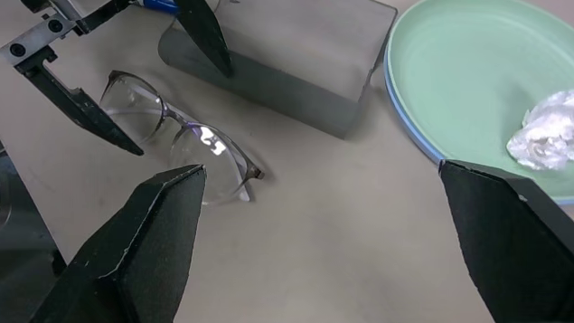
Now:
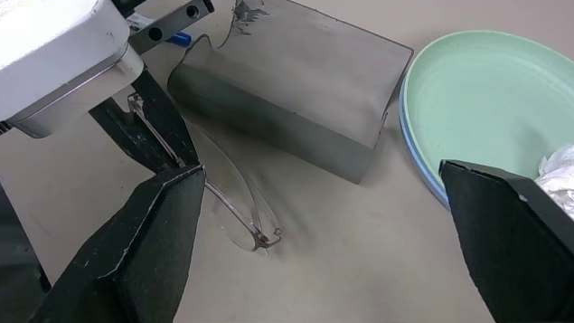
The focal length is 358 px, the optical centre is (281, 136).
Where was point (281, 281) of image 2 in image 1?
[269, 229]
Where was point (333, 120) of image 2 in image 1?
[318, 79]
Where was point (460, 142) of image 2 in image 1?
[446, 99]
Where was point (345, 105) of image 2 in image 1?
[331, 64]
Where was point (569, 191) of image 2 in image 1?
[549, 138]
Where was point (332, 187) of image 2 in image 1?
[319, 143]
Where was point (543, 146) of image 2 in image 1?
[527, 100]
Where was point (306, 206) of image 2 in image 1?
[294, 161]
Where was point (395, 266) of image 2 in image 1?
[379, 215]
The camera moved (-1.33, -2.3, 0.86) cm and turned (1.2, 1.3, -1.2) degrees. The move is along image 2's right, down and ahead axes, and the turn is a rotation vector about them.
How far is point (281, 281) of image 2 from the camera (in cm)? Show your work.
In image 1: (269, 229)
Lens distortion: small
Without the rotation = (269, 229) rotated by (-1.2, -1.3, 1.2) degrees = (259, 237)
Shift in y = 237 − 281 = -44 px
Pixels from centre = 237 − 136 = 101 px
Depth = (focal length × move down − pixels from centre × move ahead) / shift = (358 × (-2.3) − 101 × 0.86) / (-44) = (-823.4 − 86.86) / (-44) = -910.26 / (-44) = 20.7 cm
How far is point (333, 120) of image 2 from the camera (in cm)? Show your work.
In image 1: (318, 79)
Lens distortion: small
Without the rotation = (318, 79) rotated by (-1.2, -1.3, 1.2) degrees = (311, 87)
Shift in y = 87 − 120 = -33 px
Pixels from centre = 87 − 136 = -49 px
Depth = (focal length × move down − pixels from centre × move ahead) / shift = (358 × (-2.3) − (-49) × 0.86) / (-33) = (-823.4 − (-42.14)) / (-33) = -781.26 / (-33) = 23.7 cm
